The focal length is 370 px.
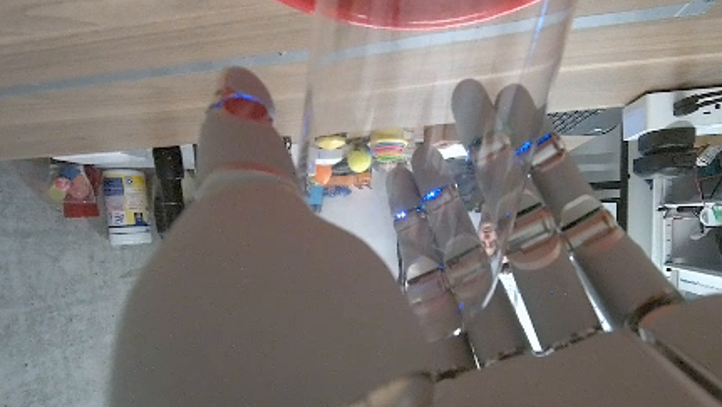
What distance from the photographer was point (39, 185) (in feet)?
3.661

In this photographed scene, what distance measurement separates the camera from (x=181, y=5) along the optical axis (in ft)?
0.945

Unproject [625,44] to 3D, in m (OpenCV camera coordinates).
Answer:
(0.244, -0.134, 0.333)

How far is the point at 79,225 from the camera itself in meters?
1.197

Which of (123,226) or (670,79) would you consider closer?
(670,79)

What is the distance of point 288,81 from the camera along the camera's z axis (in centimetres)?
42.0

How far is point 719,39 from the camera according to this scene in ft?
1.053

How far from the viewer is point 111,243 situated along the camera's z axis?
1.250 meters

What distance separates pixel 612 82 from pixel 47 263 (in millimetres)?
1335

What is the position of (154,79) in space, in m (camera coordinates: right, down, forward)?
(-0.196, -0.106, 0.415)

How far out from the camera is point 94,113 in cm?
51.4

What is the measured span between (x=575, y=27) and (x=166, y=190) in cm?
72.2

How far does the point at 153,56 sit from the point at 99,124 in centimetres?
26.5

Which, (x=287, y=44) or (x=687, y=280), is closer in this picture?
(x=287, y=44)

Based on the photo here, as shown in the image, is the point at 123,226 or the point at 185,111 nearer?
the point at 185,111

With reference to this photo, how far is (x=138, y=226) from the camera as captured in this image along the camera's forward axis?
49.47 inches

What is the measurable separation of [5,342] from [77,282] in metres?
0.212
